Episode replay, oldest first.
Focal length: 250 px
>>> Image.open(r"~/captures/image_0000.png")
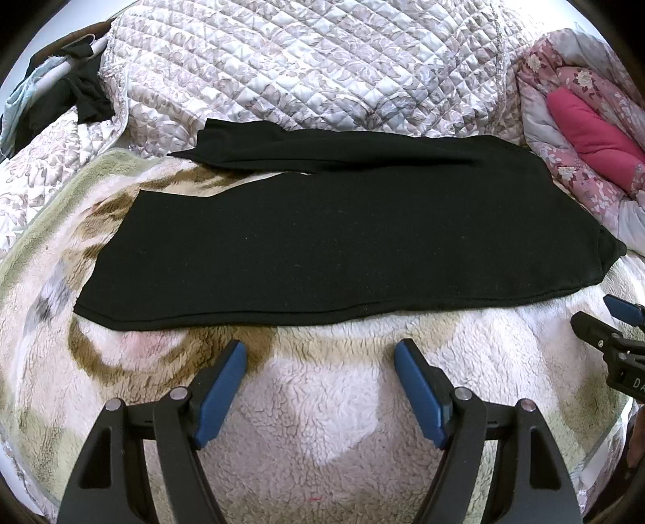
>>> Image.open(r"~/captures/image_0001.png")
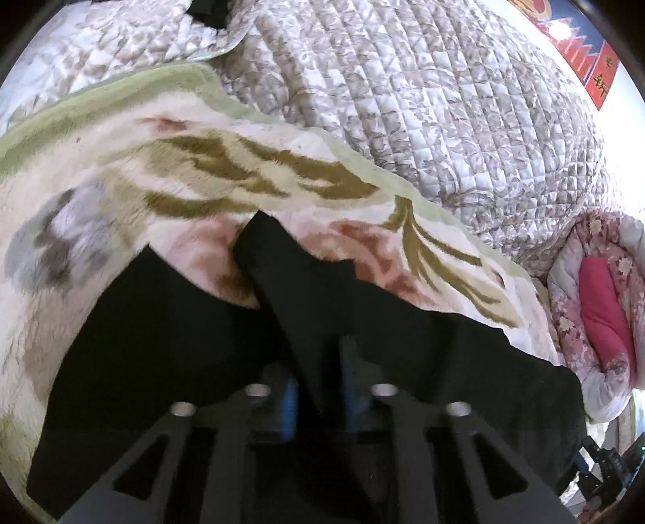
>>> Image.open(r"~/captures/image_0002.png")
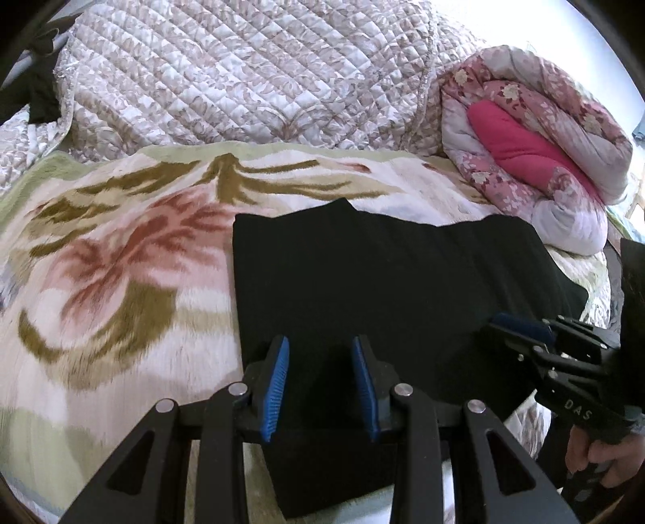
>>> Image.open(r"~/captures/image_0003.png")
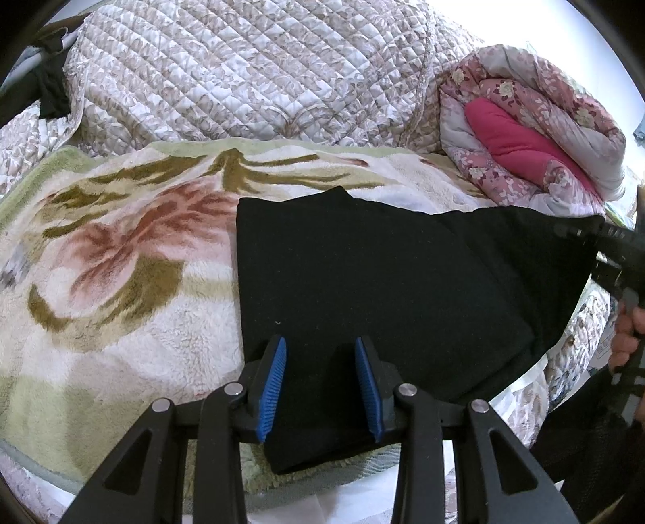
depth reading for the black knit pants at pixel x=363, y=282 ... 16.3 centimeters
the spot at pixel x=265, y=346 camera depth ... 12.6 centimeters
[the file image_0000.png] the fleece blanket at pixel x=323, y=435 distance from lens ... 8.7 centimeters
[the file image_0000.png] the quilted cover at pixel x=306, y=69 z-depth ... 31.0 centimeters
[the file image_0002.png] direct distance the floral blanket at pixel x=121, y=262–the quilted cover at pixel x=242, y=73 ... 39.7 centimeters
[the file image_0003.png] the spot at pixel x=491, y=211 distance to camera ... 26.1 centimeters
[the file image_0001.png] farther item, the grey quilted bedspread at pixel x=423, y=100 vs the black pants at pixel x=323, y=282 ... the grey quilted bedspread
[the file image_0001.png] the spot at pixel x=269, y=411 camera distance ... 7.2 centimeters
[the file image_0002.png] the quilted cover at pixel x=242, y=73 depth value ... 32.4 centimeters
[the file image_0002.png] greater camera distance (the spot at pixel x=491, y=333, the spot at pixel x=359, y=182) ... the spot at pixel x=359, y=182
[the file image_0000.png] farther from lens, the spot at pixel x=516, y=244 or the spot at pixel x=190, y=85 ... the spot at pixel x=190, y=85
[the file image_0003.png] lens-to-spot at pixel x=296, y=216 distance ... 20.3 centimeters
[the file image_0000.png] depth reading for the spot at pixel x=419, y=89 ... 31.6 centimeters
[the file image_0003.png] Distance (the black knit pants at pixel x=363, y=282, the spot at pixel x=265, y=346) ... 7.6 centimeters
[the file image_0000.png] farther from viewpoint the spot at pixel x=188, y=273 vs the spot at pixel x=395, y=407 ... the spot at pixel x=188, y=273
